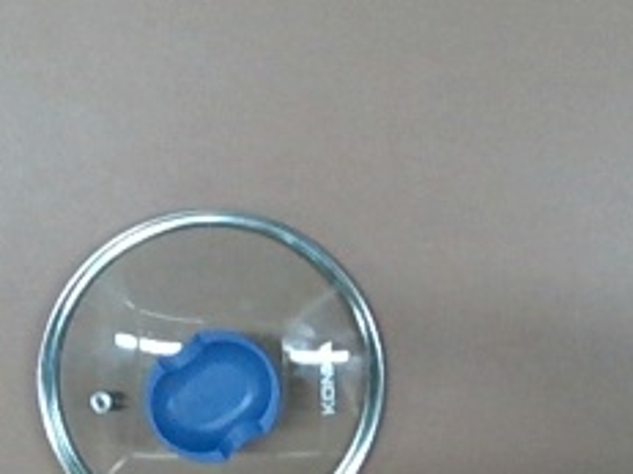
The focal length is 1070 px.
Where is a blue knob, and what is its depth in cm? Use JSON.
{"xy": [215, 395], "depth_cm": 49.0}
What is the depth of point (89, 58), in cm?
52.0
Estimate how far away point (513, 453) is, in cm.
55.2
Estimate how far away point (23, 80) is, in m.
0.520
